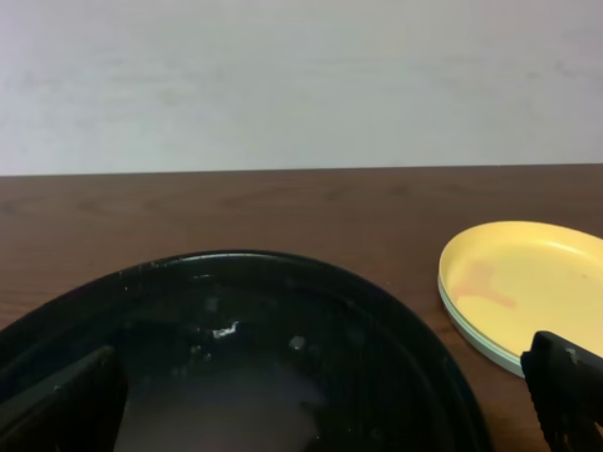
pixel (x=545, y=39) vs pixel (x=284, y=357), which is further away pixel (x=545, y=39)
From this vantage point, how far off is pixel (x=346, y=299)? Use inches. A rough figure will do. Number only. 13
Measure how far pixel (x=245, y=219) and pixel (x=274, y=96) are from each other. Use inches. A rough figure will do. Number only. 7
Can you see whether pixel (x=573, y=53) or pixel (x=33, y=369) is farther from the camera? pixel (x=573, y=53)
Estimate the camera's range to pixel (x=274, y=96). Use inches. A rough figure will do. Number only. 22
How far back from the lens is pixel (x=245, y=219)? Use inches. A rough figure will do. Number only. 19
